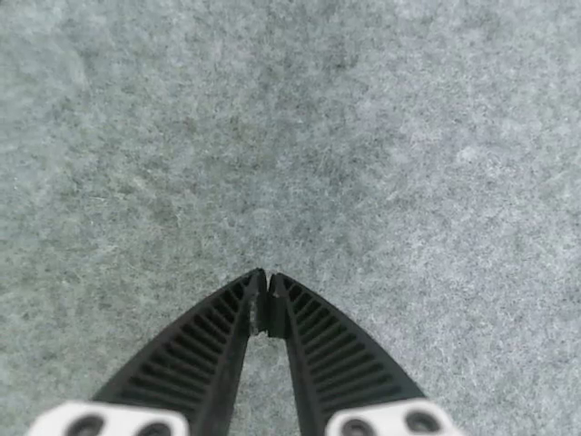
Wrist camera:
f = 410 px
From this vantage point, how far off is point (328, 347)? about 99 millimeters
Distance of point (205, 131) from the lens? about 162 millimeters
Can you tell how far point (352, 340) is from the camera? about 100 millimeters
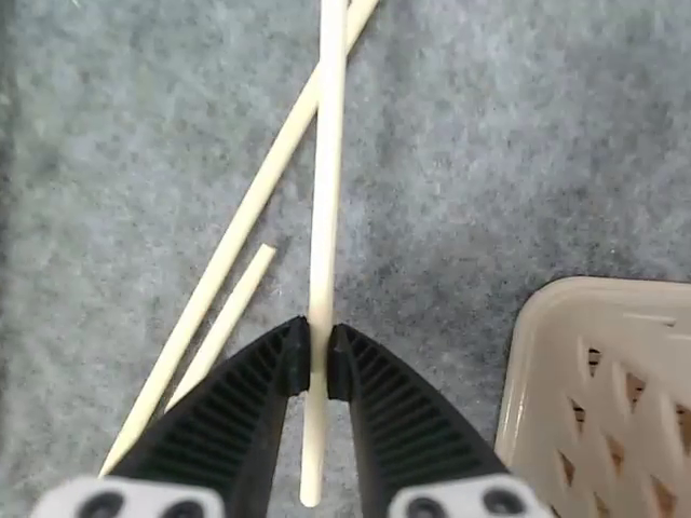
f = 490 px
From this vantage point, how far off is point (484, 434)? about 156 millimeters
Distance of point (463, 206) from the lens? about 139 millimeters
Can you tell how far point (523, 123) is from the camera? about 134 millimeters
